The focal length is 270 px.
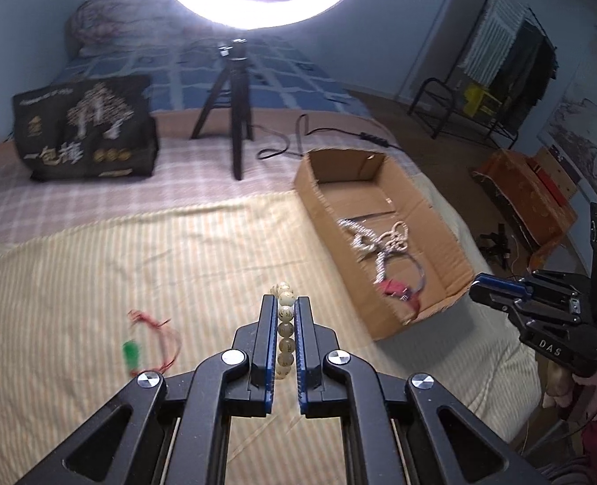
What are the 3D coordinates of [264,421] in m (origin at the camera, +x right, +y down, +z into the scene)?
(-0.029, 0.165, 0.210)

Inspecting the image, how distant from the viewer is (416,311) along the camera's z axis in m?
0.258

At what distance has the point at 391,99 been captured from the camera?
1.914 metres

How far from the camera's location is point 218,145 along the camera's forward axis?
16.60 inches

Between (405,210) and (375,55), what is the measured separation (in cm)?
175.1

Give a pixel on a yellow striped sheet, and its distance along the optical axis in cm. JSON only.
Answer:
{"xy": [74, 309], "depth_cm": 20.5}

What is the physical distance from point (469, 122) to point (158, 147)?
9.280 feet

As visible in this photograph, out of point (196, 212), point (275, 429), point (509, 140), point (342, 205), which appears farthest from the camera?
point (509, 140)

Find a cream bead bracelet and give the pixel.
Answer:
(285, 323)

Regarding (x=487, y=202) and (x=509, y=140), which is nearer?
(x=487, y=202)

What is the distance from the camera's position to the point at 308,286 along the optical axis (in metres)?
0.309

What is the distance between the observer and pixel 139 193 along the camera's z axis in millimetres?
316

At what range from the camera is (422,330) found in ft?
1.034

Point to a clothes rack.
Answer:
(499, 63)

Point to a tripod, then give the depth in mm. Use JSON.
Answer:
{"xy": [234, 106], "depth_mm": 334}

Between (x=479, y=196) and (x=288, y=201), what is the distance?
1.516m

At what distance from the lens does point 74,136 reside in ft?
0.820

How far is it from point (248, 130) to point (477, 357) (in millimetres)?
520

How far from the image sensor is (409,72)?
173.6 cm

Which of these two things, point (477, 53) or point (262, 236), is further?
point (477, 53)

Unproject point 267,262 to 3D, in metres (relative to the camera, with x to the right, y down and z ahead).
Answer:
(-0.036, 0.023, 0.313)

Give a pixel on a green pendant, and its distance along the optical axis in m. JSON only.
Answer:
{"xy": [131, 356], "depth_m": 0.205}
